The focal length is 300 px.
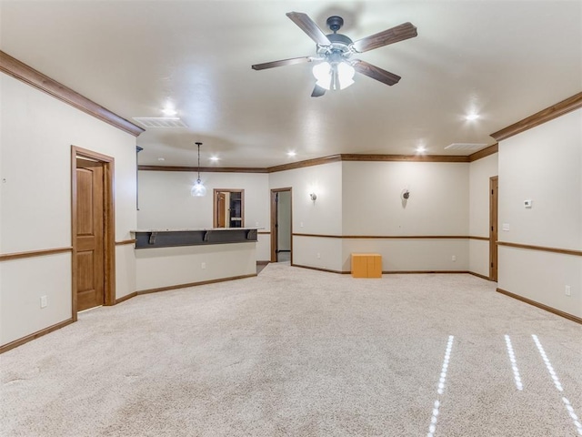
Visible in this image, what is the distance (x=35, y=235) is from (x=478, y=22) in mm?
4320

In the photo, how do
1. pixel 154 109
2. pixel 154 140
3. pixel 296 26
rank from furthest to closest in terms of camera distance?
1. pixel 154 140
2. pixel 154 109
3. pixel 296 26

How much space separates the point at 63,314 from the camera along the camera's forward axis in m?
3.43

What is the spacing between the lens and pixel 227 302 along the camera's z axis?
4.45 m

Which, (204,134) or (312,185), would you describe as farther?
(312,185)

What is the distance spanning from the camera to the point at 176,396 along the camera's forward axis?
2.11 meters

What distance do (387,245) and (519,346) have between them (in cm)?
382

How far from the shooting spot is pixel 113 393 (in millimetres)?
2143

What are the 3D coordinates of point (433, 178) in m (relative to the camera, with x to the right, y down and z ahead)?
(3.16, -0.88, 6.72)

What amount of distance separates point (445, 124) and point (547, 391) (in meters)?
3.63

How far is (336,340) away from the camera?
10.1 feet

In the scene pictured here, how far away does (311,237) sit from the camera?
7.37 meters

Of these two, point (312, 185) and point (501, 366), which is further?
point (312, 185)

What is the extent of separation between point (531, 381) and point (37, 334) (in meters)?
4.47

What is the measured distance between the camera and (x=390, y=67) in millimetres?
2861

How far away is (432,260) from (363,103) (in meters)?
4.44

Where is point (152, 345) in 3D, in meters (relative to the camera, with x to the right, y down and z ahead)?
(-1.36, 1.24, 2.96)

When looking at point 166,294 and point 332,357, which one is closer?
point 332,357

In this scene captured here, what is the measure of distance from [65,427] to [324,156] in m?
6.11

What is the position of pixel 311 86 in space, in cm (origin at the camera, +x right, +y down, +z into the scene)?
(22, -142, 325)

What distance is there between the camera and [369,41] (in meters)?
1.97

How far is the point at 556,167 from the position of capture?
12.8 ft

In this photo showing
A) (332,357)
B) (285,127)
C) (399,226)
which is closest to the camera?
(332,357)
